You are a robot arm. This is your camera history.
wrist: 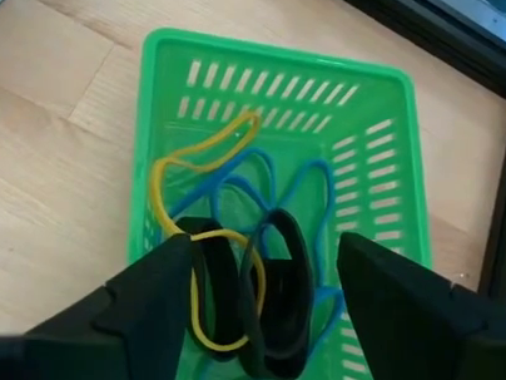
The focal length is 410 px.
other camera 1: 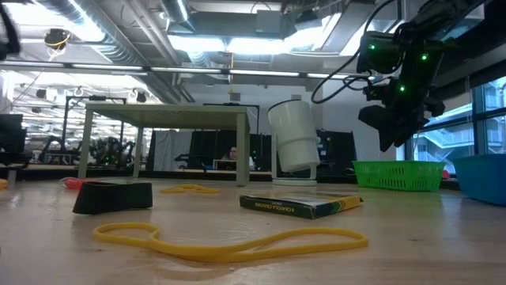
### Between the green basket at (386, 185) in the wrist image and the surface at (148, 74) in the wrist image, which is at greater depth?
green basket at (386, 185) in the wrist image

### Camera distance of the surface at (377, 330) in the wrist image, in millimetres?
87

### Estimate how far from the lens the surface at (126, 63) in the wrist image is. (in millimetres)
198

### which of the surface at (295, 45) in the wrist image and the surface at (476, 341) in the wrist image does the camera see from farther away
surface at (295, 45) in the wrist image

